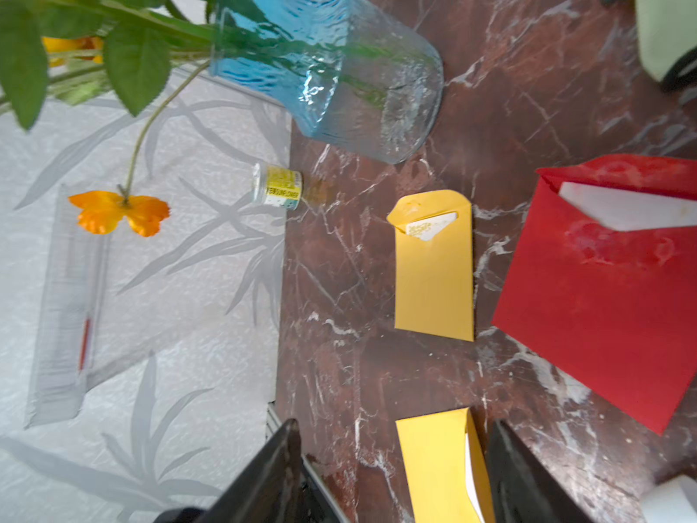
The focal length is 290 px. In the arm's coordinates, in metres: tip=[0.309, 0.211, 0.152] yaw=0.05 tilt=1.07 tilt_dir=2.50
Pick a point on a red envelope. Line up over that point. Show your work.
Red envelope: pixel (617, 290)
Where the gripper would land: (589, 374)
Gap right in the picture: about 0.018 m
Gap up in the picture: about 0.047 m
Picture right, in the arm's axes = (cos(yaw), sin(yaw)) = (cos(0.05), sin(0.05)) = (0.999, 0.050)
Picture up, in the arm's axes = (-sin(yaw), cos(yaw)) = (-0.050, 0.999)
Move = gap right * picture right + gap up * picture up = 0.018 * (0.999, 0.050) + 0.047 * (-0.050, 0.999) = (0.016, 0.048) m
Target = tip + move = (0.309, 0.211) + (0.016, 0.048) = (0.325, 0.259) m
Length of the move = sqrt(0.016^2 + 0.048^2) = 0.051 m
Lined up before moving (within 0.02 m)? 0.051 >= 0.02, so no
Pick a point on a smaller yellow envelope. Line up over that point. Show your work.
Smaller yellow envelope: pixel (434, 271)
Where the gripper would land: (589, 374)
Gap right in the picture: about -0.129 m
Gap up in the picture: about 0.069 m
Picture right, in the arm's axes = (cos(yaw), sin(yaw)) = (cos(0.05), sin(0.05)) = (0.999, 0.050)
Picture up, in the arm's axes = (-sin(yaw), cos(yaw)) = (-0.050, 0.999)
Move = gap right * picture right + gap up * picture up = -0.129 * (0.999, 0.050) + 0.069 * (-0.050, 0.999) = (-0.132, 0.062) m
Target = tip + move = (0.309, 0.211) + (-0.132, 0.062) = (0.177, 0.273) m
Length of the move = sqrt((-0.132)^2 + 0.062^2) = 0.146 m
Lined up before moving (within 0.02 m)? 0.146 >= 0.02, so no
